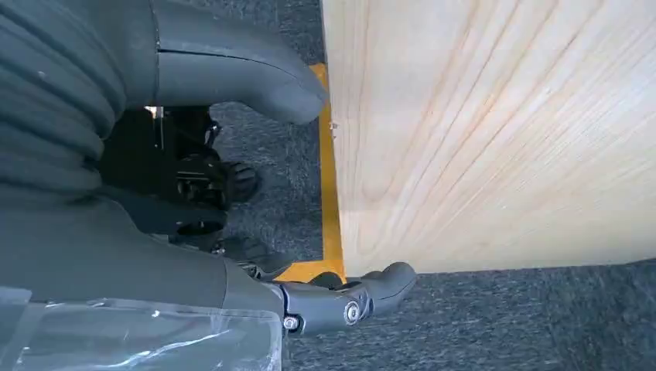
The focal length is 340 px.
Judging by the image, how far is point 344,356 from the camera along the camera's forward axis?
718mm

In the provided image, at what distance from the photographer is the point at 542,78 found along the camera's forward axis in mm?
137

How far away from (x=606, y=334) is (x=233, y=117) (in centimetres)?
102.5

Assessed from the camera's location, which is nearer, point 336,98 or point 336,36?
point 336,36

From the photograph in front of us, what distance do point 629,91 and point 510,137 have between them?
0.168 feet

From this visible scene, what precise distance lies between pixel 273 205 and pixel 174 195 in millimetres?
528

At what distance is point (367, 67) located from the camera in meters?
0.128

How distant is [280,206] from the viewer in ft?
2.769

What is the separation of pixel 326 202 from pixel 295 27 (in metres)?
0.621

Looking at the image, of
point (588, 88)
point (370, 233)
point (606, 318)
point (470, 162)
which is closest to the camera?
point (588, 88)

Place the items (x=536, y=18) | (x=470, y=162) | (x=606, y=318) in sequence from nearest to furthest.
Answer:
(x=536, y=18) < (x=470, y=162) < (x=606, y=318)

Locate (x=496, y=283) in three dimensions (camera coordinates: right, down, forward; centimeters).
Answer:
(37.8, 21.5, 74.9)

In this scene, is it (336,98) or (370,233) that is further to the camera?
(370,233)

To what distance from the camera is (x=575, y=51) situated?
124 mm

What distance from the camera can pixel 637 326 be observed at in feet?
2.318

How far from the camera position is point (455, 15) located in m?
0.107

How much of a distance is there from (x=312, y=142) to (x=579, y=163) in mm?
725

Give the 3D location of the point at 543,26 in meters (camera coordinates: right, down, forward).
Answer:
(0.073, -0.055, 0.112)

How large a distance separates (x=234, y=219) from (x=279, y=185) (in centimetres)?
13.9

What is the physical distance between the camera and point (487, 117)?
0.536 feet

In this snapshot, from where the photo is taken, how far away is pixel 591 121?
171 millimetres

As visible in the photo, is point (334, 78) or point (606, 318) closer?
point (334, 78)

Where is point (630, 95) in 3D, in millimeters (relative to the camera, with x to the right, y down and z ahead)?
(136, -42, 150)
